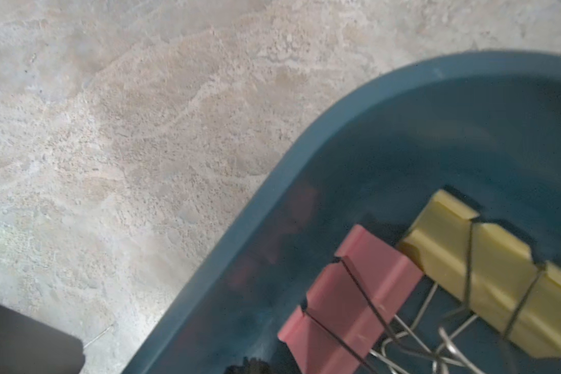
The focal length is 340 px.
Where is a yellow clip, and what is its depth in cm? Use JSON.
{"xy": [548, 329], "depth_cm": 9.7}
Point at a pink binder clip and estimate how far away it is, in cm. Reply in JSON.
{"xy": [384, 269], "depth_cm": 11.6}
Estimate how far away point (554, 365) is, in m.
0.108
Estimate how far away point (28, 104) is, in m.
0.203
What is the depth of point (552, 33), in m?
0.127
